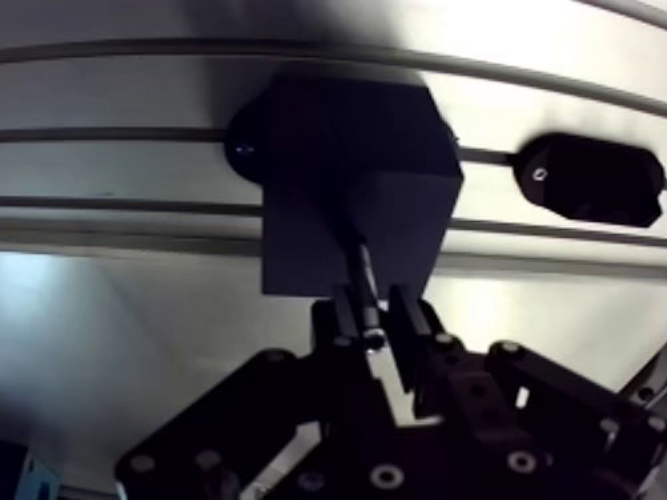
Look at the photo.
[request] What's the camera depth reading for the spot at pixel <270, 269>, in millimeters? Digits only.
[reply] 217
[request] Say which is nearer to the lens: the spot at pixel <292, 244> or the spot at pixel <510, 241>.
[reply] spot at pixel <292, 244>
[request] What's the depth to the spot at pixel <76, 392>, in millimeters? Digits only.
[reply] 427
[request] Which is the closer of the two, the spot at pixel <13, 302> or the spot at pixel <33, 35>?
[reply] spot at pixel <33, 35>
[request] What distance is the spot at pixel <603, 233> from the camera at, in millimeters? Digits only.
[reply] 309
